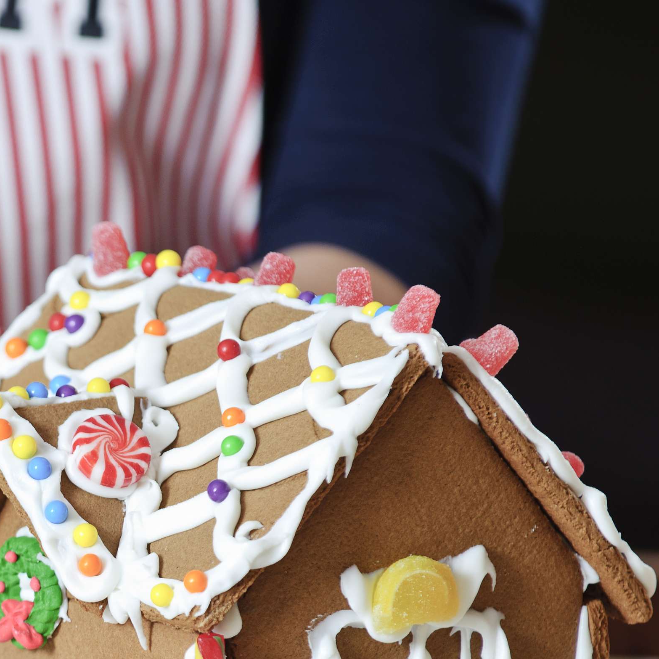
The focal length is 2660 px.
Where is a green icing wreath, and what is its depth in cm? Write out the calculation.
Position in the image: (27, 568)
Endpoints: (12, 538), (43, 636)
Size in pixels = √((43 - 12)² + (636 - 538)²) = 103 px
Real size ≈ 2.7 cm
Depth = focal length × real size / size in pixels = 2660 × 2.7 / 103 = 69.7 cm
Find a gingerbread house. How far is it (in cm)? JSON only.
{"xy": [224, 604], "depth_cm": 64.7}
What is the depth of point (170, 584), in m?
0.656
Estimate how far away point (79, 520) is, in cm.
67.7
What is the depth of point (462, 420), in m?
0.691
